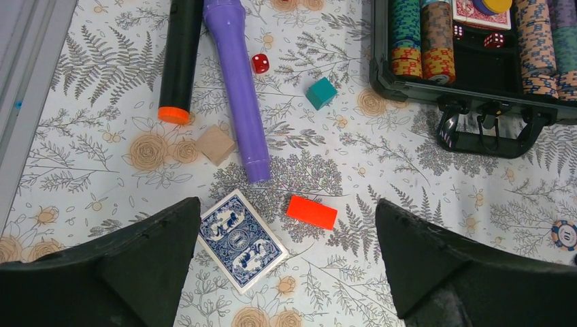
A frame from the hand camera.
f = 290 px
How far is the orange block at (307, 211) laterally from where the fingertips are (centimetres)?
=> right: 2.1
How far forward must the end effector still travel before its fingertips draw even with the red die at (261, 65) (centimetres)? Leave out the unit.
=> 23.8
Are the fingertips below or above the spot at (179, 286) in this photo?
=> Above.
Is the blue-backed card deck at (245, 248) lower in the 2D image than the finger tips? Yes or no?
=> Yes.
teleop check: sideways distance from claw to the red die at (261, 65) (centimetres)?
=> left: 3.2
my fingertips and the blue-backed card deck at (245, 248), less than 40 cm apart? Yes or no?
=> Yes.
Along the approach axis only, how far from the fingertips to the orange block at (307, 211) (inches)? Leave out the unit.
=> 3.5
